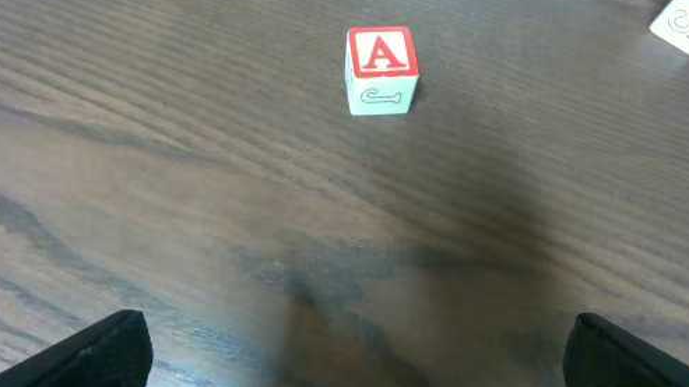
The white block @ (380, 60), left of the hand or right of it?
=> Right
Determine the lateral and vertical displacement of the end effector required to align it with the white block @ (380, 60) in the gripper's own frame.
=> Right 0.5 in / up 1.1 in
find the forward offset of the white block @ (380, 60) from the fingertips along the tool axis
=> 5.4 in
